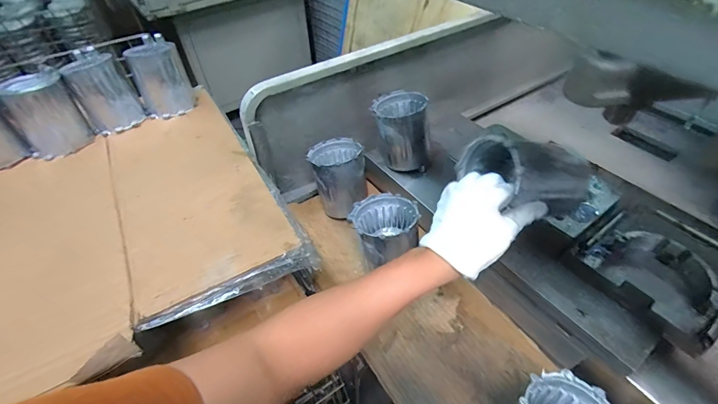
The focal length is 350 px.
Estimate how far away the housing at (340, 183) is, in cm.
64.0
